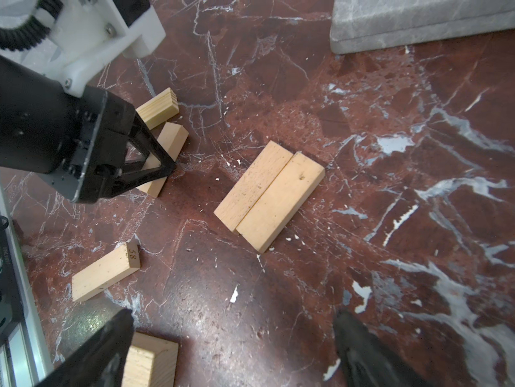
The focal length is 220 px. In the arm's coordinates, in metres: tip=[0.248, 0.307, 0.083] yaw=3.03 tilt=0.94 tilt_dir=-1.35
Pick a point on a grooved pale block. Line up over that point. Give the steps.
Grooved pale block: pixel (152, 353)
Going straight down, the gripper lands at: (270, 309)
Error right in the image ≈ -0.078 m
Error up in the image ≈ -0.025 m
Image right, in the arm's axes = (cos(yaw), sin(yaw)) = (cos(3.03), sin(3.03)) = (-0.994, 0.111)
Image up, in the arm's axes = (-sin(yaw), cos(yaw)) = (-0.111, -0.994)
Move = error right × image right + error up × image up = -0.078 × (-0.994, 0.111) + (-0.025) × (-0.111, -0.994) = (0.080, 0.016) m
Target = tip + move = (0.248, 0.307) + (0.080, 0.016) = (0.328, 0.323) m
Distance to move = √(0.080² + 0.016²) = 0.082 m
Lined up to begin with (within 0.02 m)? 0.082 ≥ 0.02, so no
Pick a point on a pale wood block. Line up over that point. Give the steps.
Pale wood block: pixel (119, 262)
Going straight down, the gripper lands at: (270, 309)
Error right in the image ≈ -0.138 m
Error up in the image ≈ 0.037 m
Image right, in the arm's axes = (cos(yaw), sin(yaw)) = (cos(3.03), sin(3.03)) = (-0.994, 0.111)
Image up, in the arm's axes = (-sin(yaw), cos(yaw)) = (-0.111, -0.994)
Move = error right × image right + error up × image up = -0.138 × (-0.994, 0.111) + 0.037 × (-0.111, -0.994) = (0.133, -0.052) m
Target = tip + move = (0.248, 0.307) + (0.133, -0.052) = (0.381, 0.255) m
Distance to move = √(0.133² + (-0.052)²) = 0.143 m
Lined up to begin with (within 0.02 m)? 0.143 ≥ 0.02, so no
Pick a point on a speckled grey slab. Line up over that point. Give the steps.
Speckled grey slab: pixel (370, 24)
Going straight down, the gripper lands at: (270, 309)
Error right in the image ≈ 0.103 m
Error up in the image ≈ 0.188 m
Image right, in the arm's axes = (cos(yaw), sin(yaw)) = (cos(3.03), sin(3.03)) = (-0.994, 0.111)
Image up, in the arm's axes = (-sin(yaw), cos(yaw)) = (-0.111, -0.994)
Move = error right × image right + error up × image up = 0.103 × (-0.994, 0.111) + 0.188 × (-0.111, -0.994) = (-0.123, -0.175) m
Target = tip + move = (0.248, 0.307) + (-0.123, -0.175) = (0.125, 0.132) m
Distance to move = √((-0.123)² + (-0.175)²) = 0.214 m
Lined up to begin with (within 0.02 m)? 0.214 ≥ 0.02, so no
